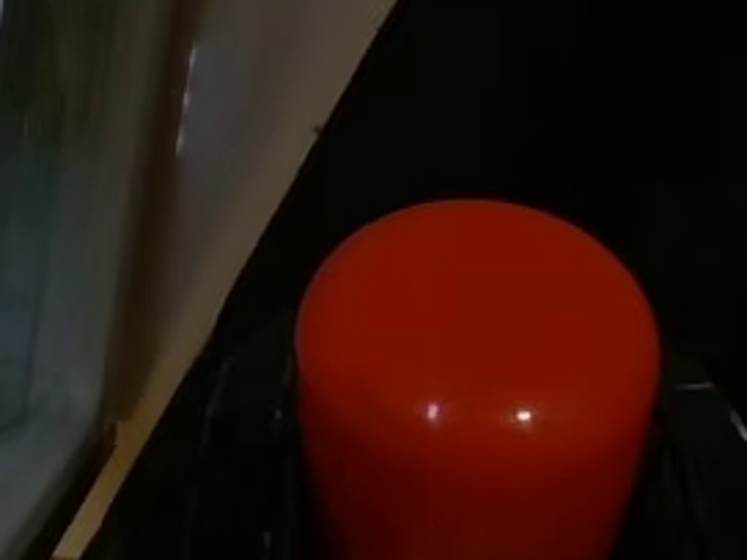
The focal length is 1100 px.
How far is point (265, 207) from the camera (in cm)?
62.4
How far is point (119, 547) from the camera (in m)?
0.071
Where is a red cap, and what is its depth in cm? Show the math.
Pixel: (473, 341)
Opposite edges: (311, 466), (638, 466)
Apparent size = 638 - 311 = 327 px
True size ~ 2.2 cm
Distance from the camera = focal length * true size / apparent size = 1100 * 2.2 / 327 = 7.4 cm
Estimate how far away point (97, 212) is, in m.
0.514
